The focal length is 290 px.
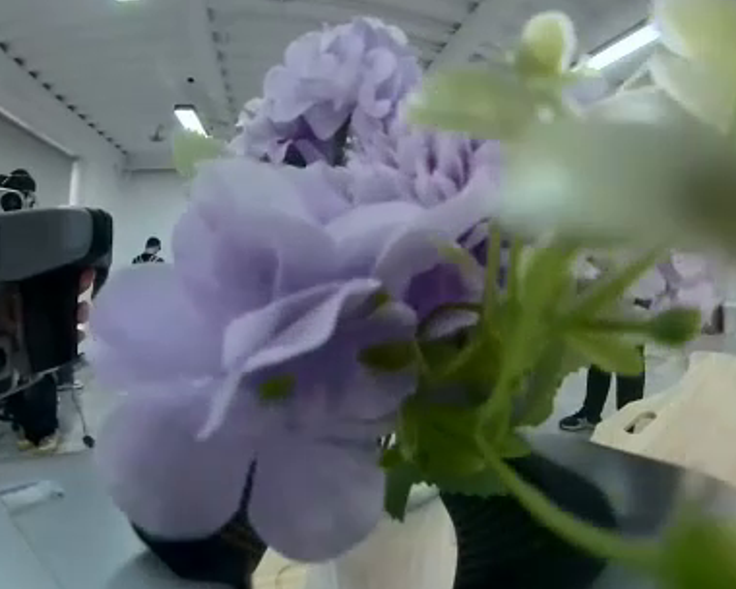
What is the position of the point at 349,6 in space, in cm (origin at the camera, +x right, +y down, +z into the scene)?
(-13.1, -195.5, 146.9)

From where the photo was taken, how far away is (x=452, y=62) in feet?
6.023

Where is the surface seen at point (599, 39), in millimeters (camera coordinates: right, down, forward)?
(1866, -2000, 1459)

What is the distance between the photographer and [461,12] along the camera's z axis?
1.481 m

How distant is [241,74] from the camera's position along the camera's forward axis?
2133 millimetres

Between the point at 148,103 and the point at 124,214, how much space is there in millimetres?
1845

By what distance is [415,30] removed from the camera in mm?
1700

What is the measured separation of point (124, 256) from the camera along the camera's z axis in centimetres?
343.4

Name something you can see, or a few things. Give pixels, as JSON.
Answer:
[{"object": "flowers", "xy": [320, 287]}]

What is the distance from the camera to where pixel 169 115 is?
261.4 cm

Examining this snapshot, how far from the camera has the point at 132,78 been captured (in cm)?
186.1

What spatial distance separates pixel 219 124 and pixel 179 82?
0.754 metres

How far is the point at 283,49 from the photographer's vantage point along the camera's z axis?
6.144ft
